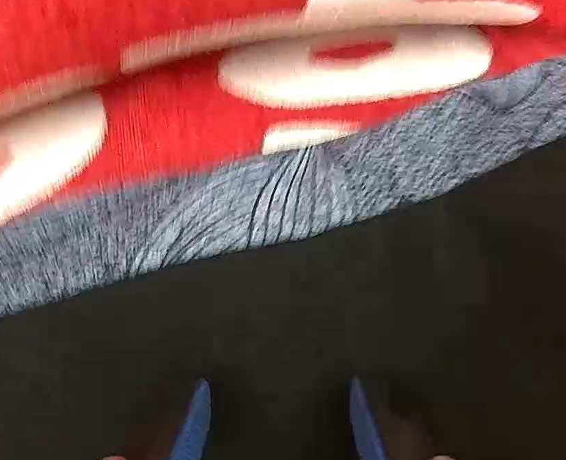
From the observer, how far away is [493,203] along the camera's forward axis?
147 mm

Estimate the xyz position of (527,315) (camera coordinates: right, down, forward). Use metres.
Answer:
(0.084, 0.027, 0.126)

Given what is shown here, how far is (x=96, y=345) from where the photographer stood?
12.6cm

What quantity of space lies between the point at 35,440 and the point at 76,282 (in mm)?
57

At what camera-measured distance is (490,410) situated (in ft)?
0.364

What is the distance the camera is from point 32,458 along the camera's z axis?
10.7 cm

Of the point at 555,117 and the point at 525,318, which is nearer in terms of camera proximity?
the point at 525,318

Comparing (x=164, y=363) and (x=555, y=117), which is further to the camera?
(x=555, y=117)

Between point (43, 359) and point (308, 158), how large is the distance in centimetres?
11.6

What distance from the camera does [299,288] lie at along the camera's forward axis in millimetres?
133

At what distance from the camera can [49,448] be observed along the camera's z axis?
109 millimetres

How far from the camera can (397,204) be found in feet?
0.479

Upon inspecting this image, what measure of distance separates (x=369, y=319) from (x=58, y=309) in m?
0.106

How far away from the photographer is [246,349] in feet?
0.407

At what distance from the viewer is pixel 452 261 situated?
0.136m

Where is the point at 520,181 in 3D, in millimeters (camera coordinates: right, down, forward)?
(95, -22, 152)

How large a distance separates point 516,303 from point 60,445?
0.159m

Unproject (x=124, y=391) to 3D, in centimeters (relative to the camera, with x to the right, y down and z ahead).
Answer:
(-4.9, 4.9, 11.8)

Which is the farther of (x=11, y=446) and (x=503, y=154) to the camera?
(x=503, y=154)

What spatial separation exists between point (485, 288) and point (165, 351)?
0.351 ft

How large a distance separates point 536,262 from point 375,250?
2.43 inches
